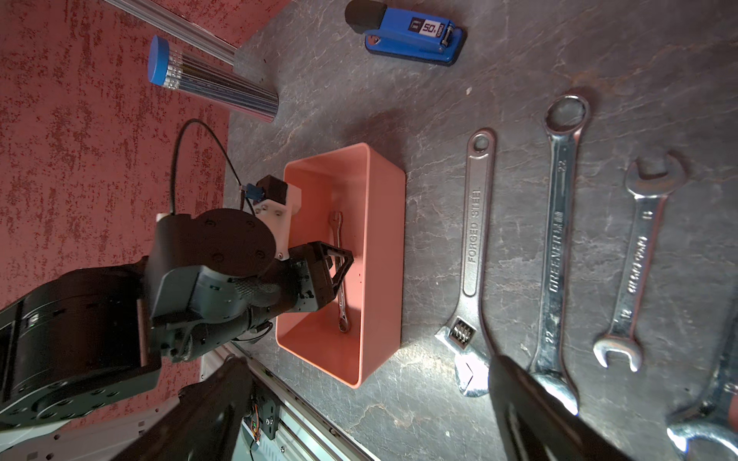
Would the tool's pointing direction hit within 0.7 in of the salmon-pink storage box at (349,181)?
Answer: no
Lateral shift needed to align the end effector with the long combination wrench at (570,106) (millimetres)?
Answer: right by 177
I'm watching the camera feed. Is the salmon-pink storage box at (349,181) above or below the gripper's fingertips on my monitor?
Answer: above
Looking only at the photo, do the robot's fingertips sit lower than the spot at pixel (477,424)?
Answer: no
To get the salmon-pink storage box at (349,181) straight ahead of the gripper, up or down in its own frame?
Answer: down
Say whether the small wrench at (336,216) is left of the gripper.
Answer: yes
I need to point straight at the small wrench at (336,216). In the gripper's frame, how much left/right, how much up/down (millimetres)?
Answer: left by 45 / down by 79
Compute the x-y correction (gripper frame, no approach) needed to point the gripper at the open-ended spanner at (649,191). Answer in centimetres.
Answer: right by 20.9 / up by 2.5
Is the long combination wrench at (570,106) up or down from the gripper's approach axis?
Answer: up
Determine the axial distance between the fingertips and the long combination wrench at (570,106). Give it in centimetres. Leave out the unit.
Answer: 18.3
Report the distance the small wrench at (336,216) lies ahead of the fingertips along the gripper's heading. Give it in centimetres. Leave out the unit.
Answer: 30.5
